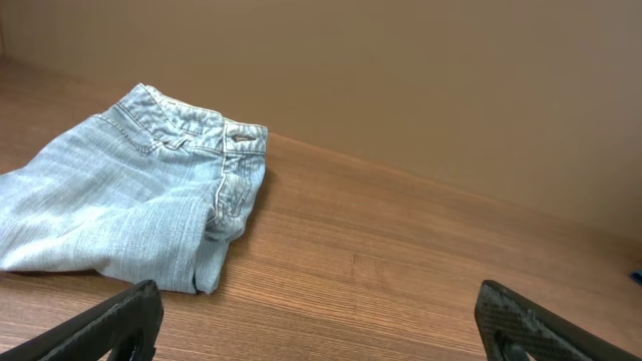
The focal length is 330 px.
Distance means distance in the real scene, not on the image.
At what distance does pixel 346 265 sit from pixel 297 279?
0.066m

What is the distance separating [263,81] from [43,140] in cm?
32.0

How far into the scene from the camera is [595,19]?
0.494 m

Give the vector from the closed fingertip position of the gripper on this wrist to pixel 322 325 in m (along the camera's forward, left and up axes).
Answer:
(0.194, -0.002, -0.095)

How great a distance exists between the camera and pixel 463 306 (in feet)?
1.204

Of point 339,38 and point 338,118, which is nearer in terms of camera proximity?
point 339,38

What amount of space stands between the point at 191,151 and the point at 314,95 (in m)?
0.264

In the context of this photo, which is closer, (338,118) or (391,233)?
(391,233)

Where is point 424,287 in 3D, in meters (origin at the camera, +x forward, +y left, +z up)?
(0.374, -0.119, -0.122)

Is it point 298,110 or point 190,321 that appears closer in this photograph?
point 190,321

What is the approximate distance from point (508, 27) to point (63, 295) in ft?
2.102

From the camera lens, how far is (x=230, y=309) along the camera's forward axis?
275mm

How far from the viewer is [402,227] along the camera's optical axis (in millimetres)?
469

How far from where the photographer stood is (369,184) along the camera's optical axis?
0.552 meters

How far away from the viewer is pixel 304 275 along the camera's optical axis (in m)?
0.335

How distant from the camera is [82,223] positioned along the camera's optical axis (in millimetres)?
263

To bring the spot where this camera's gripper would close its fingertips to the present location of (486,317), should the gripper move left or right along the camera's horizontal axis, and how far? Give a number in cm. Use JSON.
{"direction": "right", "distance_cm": 4.7}

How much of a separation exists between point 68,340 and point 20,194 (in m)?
0.301

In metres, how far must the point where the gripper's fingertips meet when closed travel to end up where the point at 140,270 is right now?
0.208

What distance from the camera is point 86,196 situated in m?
0.306

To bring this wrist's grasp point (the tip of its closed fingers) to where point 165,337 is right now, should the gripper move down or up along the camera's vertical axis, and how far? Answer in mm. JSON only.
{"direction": "down", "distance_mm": 82}

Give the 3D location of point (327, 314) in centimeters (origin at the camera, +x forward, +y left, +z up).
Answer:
(30.2, -0.5, -12.3)

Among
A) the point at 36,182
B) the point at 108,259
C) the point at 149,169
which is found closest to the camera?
the point at 108,259

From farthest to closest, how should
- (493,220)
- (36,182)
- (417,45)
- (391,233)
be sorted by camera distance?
(493,220), (417,45), (391,233), (36,182)

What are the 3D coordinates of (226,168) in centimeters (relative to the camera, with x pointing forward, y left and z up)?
(39.1, 11.5, 1.5)

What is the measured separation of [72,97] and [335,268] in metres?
0.487

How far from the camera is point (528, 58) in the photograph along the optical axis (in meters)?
0.527
